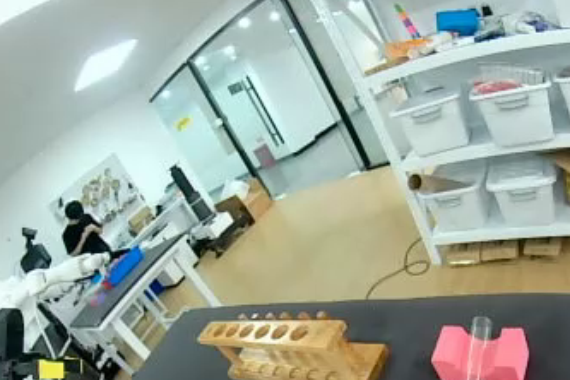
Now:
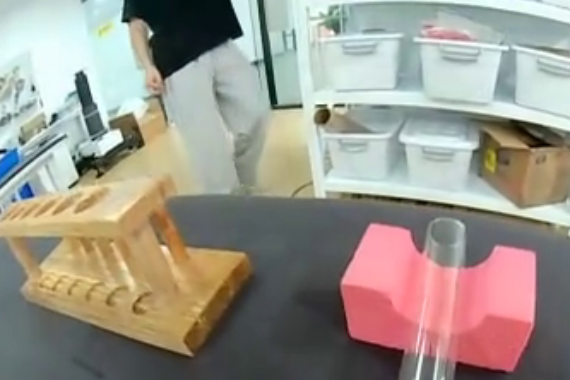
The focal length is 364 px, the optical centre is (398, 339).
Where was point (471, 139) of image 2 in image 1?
[548, 173]
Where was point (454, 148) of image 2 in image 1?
[535, 186]
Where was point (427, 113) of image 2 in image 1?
[503, 158]
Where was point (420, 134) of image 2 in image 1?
[503, 179]
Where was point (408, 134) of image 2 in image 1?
[493, 182]
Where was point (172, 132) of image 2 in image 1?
[279, 206]
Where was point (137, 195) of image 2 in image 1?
[332, 332]
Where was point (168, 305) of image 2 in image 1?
[348, 377]
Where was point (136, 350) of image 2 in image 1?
out of view
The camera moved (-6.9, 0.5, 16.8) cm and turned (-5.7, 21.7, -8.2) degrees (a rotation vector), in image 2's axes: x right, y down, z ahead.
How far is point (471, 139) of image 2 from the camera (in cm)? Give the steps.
Match in image 1: (548, 173)
Lens distortion: too large to triangulate
Depth by eye: about 123.9 cm
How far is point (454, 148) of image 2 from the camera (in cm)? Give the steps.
Match in image 1: (535, 186)
Lens distortion: too large to triangulate
Depth by eye: about 123.2 cm
